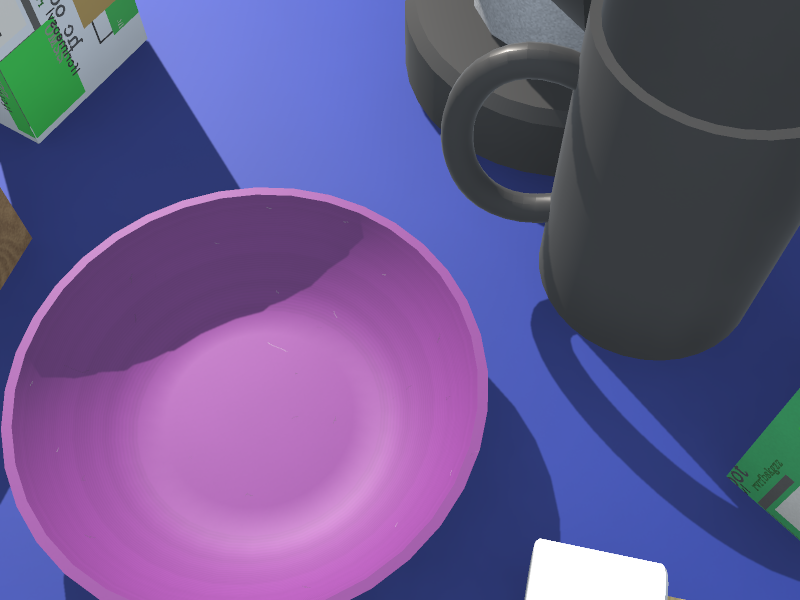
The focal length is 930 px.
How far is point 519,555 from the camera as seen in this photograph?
0.278 metres

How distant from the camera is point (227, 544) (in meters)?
0.276

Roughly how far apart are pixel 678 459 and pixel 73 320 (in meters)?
0.196

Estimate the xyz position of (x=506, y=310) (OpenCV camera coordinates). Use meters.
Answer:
(0.037, 0.004, 0.321)

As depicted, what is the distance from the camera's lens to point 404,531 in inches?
10.21

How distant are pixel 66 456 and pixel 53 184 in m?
0.120

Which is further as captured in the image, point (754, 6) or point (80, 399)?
point (80, 399)

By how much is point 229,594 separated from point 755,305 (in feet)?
0.648

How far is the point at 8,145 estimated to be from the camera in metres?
0.362

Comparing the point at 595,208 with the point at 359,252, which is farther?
the point at 359,252

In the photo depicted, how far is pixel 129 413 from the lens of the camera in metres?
0.298

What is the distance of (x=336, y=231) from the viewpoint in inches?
12.26

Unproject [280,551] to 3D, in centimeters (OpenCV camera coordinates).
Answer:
(-3.5, 7.4, 27.3)

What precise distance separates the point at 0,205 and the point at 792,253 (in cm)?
27.5

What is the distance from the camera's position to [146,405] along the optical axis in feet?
0.986

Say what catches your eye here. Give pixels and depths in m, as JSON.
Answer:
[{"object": "bowl", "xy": [245, 402], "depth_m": 0.301}]

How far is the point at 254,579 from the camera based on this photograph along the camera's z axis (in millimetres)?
263

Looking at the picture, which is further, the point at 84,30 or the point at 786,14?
the point at 84,30
